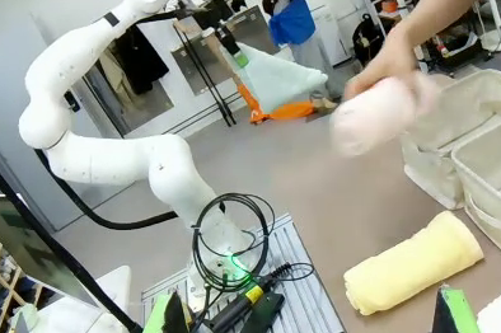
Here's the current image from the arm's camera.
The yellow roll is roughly 8.1 centimeters across.
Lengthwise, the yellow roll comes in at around 21.6 centimeters.
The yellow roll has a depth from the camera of 69.3 centimeters.
